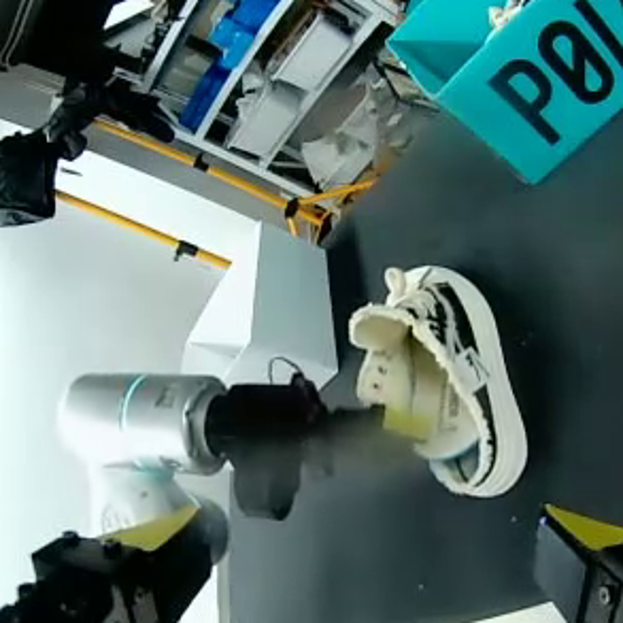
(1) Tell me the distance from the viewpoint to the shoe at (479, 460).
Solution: 33.4 centimeters
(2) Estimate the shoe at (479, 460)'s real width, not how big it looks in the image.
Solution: 11.7 centimeters
